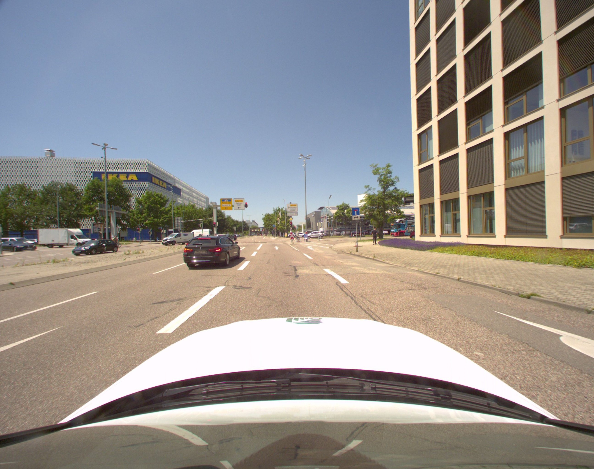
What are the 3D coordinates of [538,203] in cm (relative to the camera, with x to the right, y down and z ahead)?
(1345, -168, 1261)

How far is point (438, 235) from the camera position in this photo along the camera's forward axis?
1992cm

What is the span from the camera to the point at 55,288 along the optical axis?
7.03 m

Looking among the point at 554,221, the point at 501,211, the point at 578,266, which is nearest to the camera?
the point at 578,266

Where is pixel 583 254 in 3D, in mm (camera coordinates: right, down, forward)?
(11036, 825, 8693)

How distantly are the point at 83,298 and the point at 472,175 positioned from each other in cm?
2223

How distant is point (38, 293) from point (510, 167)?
76.2 feet

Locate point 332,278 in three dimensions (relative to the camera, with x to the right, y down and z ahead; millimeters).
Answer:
(1044, 1478, 7308)

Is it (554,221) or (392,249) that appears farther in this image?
(392,249)

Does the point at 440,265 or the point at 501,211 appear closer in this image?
the point at 440,265

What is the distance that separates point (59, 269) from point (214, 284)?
9.31 m

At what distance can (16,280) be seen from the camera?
25.3 ft

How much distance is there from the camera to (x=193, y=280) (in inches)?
298

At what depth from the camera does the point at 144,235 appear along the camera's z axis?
261 feet

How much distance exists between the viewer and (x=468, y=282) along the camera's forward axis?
23.1 feet

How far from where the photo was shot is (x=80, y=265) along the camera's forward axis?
1132 centimetres

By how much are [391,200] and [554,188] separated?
1964cm

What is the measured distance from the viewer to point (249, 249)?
21.4 m

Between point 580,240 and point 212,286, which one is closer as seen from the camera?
point 212,286

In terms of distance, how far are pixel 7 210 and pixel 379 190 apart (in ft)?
308

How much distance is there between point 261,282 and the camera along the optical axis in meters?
7.07

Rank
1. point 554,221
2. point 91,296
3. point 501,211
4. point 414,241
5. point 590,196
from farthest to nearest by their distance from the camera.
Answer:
point 414,241
point 501,211
point 554,221
point 590,196
point 91,296

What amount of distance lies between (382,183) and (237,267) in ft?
95.0
